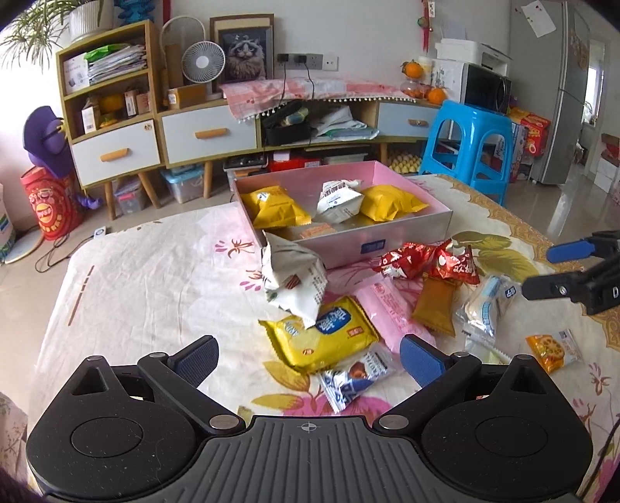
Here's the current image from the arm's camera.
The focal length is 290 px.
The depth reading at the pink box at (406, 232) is 32.8 centimeters.
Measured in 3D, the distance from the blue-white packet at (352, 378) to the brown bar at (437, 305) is 10.7 centimeters.
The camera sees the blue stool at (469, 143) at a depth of 97.5 centimeters.
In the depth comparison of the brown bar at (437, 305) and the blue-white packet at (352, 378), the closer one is the blue-white packet.
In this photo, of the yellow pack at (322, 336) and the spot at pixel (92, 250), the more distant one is the spot at pixel (92, 250).
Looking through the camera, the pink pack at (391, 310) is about 24.1 centimeters away.
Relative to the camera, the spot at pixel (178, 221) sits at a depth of 40.7 centimeters.
